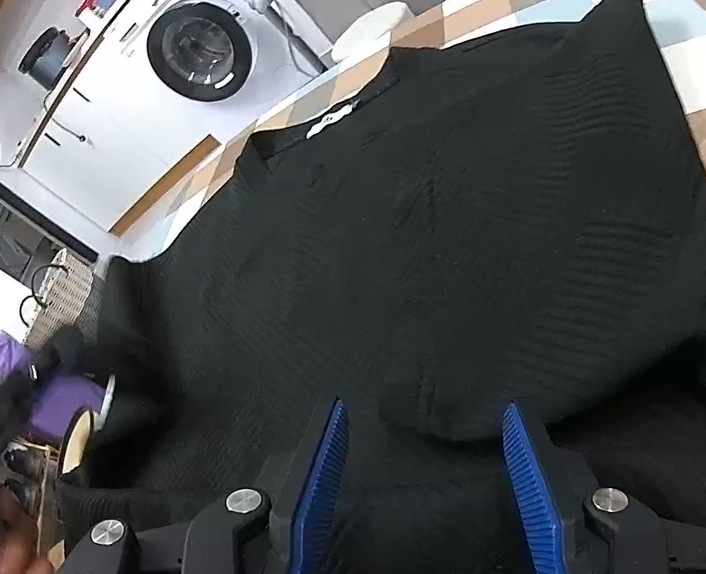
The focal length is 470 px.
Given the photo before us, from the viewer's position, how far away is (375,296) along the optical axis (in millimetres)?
269

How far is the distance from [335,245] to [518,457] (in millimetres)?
239

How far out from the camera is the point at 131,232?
119.46 inches

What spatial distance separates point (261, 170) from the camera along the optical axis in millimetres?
485

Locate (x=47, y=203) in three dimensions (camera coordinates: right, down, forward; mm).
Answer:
(-2234, -601, 2826)

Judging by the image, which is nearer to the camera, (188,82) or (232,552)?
(232,552)

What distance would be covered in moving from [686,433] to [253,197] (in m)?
0.425

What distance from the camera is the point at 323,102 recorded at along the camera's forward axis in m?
0.524

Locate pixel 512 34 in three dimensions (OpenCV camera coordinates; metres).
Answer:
(0.124, -0.209, 0.328)

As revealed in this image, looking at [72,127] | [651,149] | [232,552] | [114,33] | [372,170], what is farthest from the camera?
[72,127]

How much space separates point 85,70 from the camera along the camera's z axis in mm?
2126

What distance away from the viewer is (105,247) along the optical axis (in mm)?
3141

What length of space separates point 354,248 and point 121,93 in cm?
259.2

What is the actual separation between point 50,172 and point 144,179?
78.2 cm

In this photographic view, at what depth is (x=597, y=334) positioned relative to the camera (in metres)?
0.165

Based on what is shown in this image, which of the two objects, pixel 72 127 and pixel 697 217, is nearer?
pixel 697 217

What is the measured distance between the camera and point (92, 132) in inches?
97.84
